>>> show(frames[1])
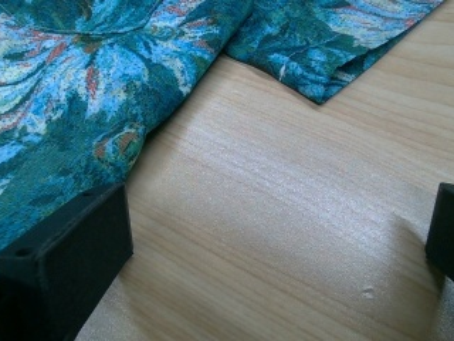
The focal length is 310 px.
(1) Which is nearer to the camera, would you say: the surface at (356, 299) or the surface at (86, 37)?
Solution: Should be the surface at (356, 299).
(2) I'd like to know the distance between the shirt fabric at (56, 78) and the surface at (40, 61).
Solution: Around 0.7 inches, point to point.
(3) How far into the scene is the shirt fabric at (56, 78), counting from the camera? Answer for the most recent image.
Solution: Approximately 5.0 inches.
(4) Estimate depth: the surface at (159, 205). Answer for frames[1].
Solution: Looks like 4.1 inches.
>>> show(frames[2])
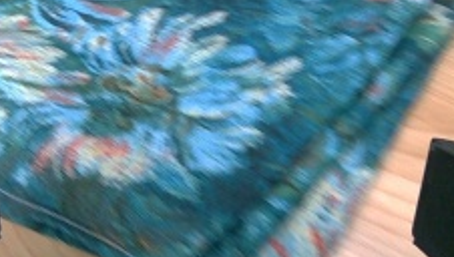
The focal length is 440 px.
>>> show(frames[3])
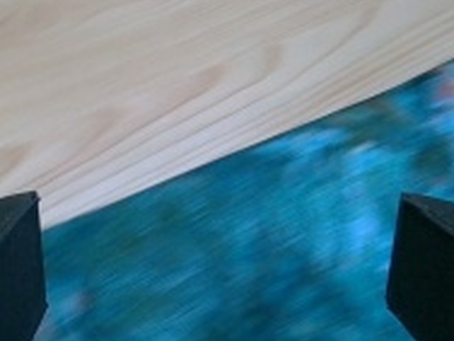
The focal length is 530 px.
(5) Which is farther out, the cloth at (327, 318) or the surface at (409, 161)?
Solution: That would be the surface at (409, 161).
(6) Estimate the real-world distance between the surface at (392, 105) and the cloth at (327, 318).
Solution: 3.1 inches
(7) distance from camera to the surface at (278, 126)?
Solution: Maybe 8.0 inches.
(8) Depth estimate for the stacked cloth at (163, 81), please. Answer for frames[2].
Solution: The camera is 6.6 inches from the stacked cloth at (163, 81).
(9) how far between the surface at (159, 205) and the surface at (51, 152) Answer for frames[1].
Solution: Roughly 1.6 inches.
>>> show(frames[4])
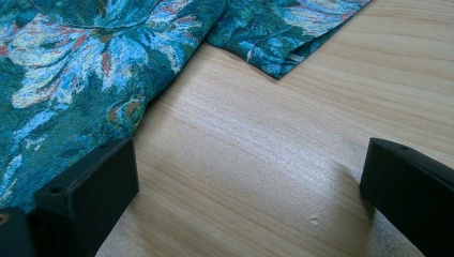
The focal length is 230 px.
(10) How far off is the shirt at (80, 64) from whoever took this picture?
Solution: It's about 4.7 inches away.
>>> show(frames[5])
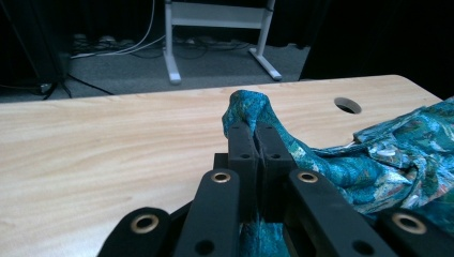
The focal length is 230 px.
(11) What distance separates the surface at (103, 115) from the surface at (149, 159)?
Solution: Around 3.9 inches, point to point.
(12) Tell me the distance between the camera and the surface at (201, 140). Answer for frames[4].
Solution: Maybe 4.2 inches.
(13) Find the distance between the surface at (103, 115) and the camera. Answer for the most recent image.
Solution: Estimated at 12.1 inches.
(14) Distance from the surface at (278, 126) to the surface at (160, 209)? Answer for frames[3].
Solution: Close to 3.0 inches.
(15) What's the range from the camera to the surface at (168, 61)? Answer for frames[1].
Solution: 4.6 inches, roughly.
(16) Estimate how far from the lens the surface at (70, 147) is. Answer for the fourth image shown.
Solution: It's roughly 3.8 inches from the lens.
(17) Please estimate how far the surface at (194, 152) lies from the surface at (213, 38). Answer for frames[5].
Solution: 76.0 inches or so.
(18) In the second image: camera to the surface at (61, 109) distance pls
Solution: Approximately 5.8 inches.
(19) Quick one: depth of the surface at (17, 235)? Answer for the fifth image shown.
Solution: Its depth is about 7.6 inches.
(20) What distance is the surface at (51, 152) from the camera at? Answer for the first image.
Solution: I'd estimate 4.2 inches.
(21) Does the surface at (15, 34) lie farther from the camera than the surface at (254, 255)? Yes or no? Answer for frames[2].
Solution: Yes.
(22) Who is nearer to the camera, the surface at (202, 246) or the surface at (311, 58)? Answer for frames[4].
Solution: Pretty sure it's the surface at (202, 246).
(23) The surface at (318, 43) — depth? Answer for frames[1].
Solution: About 5.1 inches from the camera.
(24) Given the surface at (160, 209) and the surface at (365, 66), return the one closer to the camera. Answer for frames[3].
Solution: It's the surface at (160, 209).
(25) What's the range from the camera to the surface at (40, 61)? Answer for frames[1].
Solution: 5.3 inches, roughly.
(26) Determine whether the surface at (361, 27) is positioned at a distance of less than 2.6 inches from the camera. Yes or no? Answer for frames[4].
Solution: No.
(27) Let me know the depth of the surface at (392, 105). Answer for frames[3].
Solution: Close to 7.3 inches.
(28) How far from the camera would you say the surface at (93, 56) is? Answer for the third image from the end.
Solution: Close to 8.0 inches.
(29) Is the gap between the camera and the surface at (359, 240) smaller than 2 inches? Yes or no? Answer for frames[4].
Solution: No.
